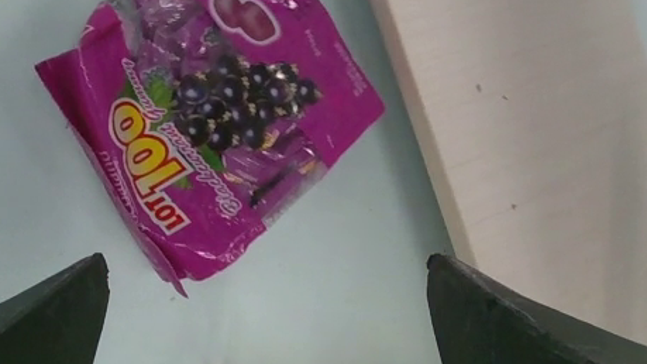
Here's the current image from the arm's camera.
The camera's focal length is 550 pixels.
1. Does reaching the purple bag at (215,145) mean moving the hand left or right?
Left, that's it.
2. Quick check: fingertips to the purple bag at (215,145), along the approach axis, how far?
0.114 m in the pointing direction.
